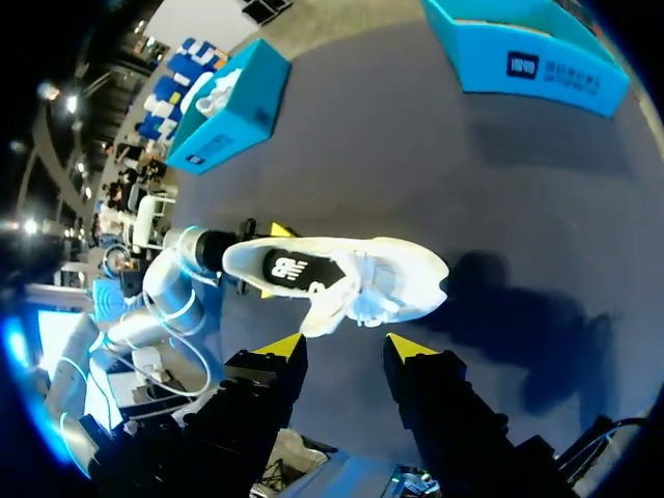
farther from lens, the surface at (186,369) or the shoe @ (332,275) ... surface at (186,369)
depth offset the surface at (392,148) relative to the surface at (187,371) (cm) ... -178.8
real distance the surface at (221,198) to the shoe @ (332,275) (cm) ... 40.7
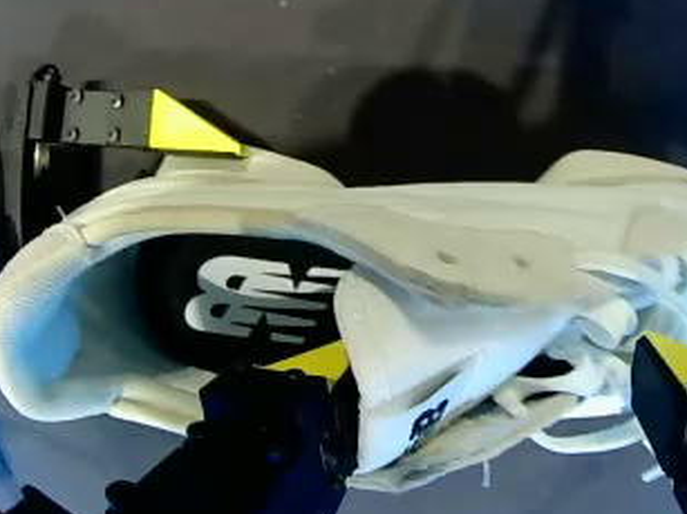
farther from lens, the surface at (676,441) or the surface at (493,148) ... surface at (493,148)
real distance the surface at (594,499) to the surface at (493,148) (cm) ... 20.9
